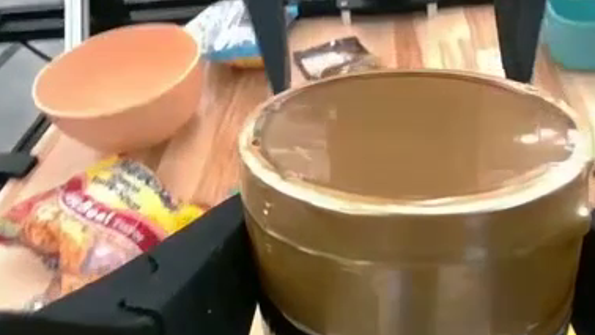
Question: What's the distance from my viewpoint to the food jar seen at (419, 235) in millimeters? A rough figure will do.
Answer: I'd say 63 millimeters.

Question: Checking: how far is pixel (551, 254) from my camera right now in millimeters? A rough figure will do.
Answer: 69 millimeters or so.

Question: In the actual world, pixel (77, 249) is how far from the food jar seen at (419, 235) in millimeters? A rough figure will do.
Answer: Just about 342 millimeters.

